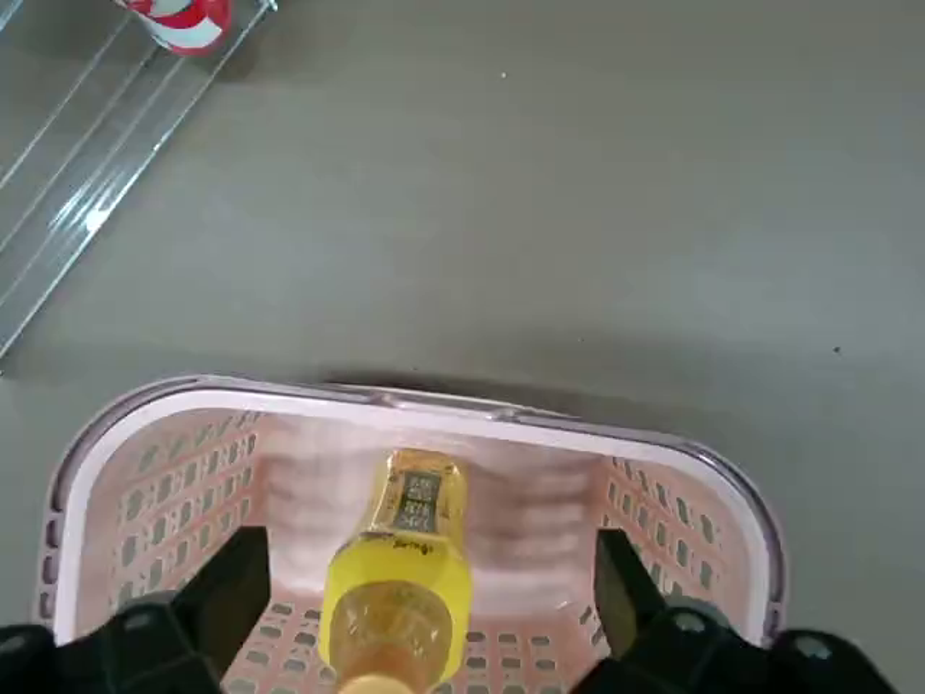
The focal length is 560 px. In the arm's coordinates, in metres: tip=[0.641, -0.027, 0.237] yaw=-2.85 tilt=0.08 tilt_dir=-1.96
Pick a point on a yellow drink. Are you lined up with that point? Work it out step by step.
Yellow drink: pixel (401, 573)
Going straight down, the gripper lands at: (442, 405)
Gap right in the picture ≈ -0.015 m
Gap up in the picture ≈ -0.039 m
Picture right, in the arm's axes = (cos(yaw), sin(yaw)) = (cos(-2.85), sin(-2.85)) = (-0.958, -0.287)
Picture up, in the arm's axes = (-sin(yaw), cos(yaw)) = (0.287, -0.958)
Move = gap right * picture right + gap up * picture up = -0.015 * (-0.958, -0.287) + (-0.039) * (0.287, -0.958) = (0.003, 0.042) m
Target = tip + move = (0.641, -0.027) + (0.003, 0.042) = (0.644, 0.015) m
Length of the move = sqrt(0.003^2 + 0.042^2) = 0.042 m
Lined up (within 0.02 m)? 0.042 >= 0.02, so no
